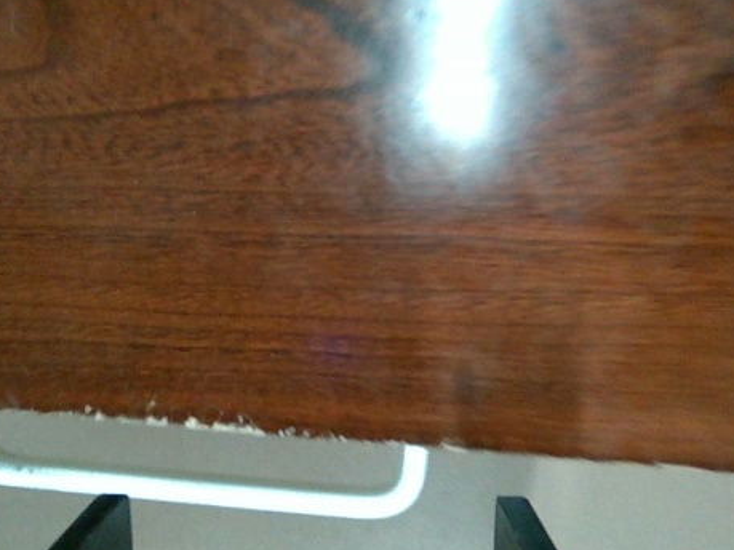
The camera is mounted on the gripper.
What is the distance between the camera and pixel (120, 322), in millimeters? It's roughly 162mm from the lens.
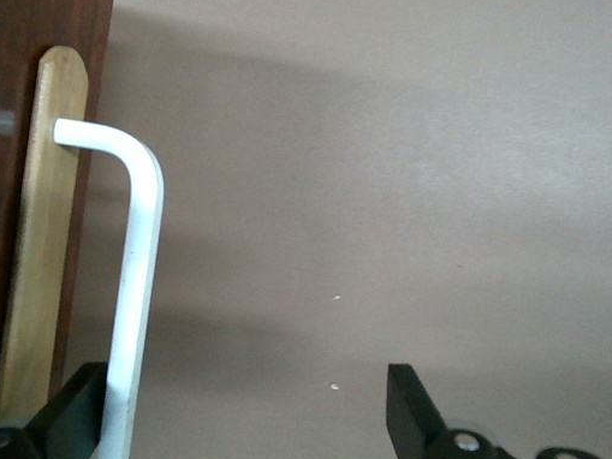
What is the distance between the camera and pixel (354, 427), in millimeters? It's roughly 293mm from the lens.
